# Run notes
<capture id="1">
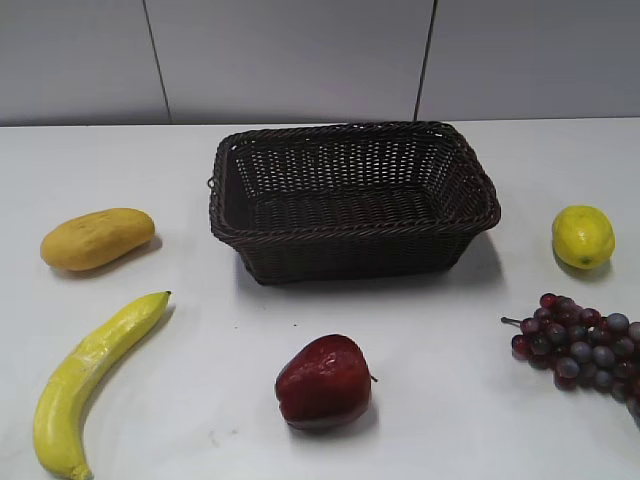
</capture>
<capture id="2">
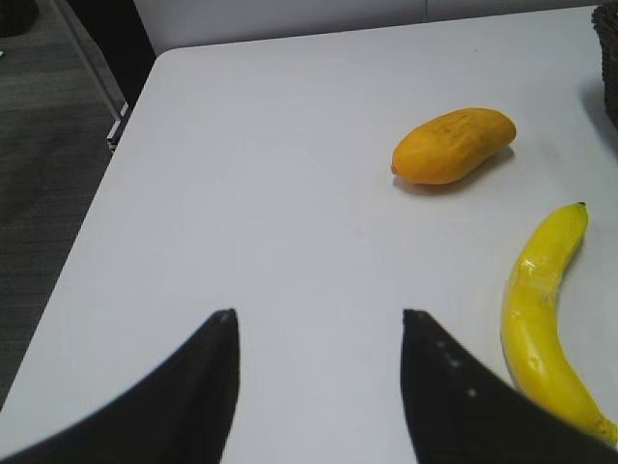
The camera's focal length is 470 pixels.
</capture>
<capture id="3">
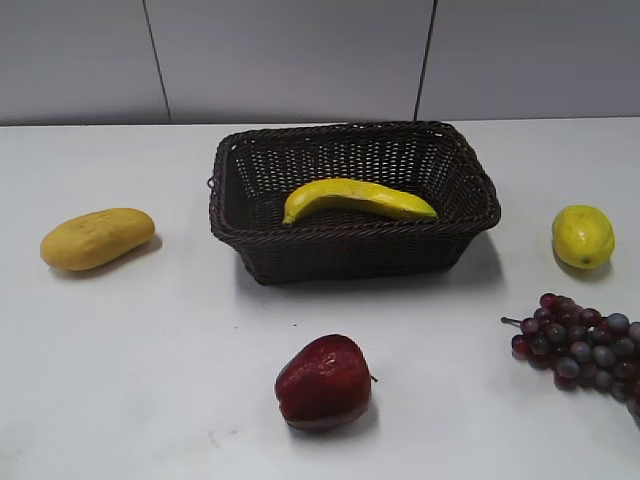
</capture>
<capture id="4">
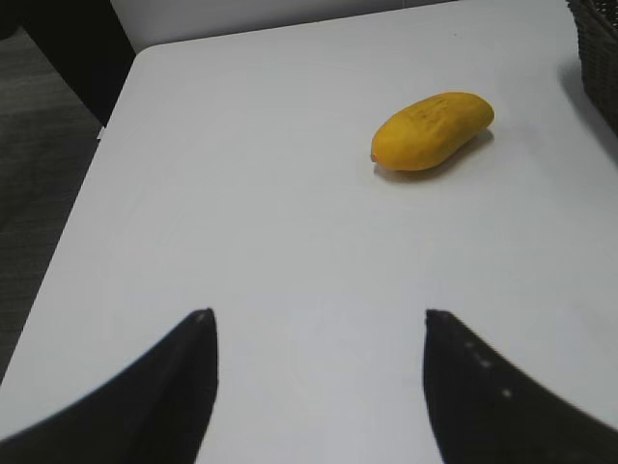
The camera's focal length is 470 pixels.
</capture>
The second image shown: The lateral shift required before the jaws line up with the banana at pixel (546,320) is 15.6 cm right.
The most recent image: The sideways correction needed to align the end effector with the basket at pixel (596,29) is 23.1 cm right.
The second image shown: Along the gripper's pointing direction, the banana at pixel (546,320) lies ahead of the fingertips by 17.9 cm.
